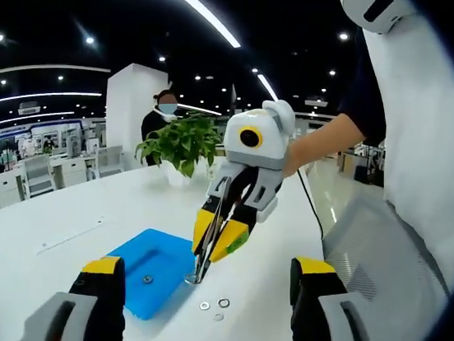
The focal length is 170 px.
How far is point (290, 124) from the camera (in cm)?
18.0
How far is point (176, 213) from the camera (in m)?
0.539
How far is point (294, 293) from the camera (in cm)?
7.3
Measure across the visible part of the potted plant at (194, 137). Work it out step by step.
Physical size ≈ 32.5 cm
Edges: (160, 165), (213, 123)
Size in pixels = sqrt((213 - 160)^2 + (165 - 123)^2) = 68 px
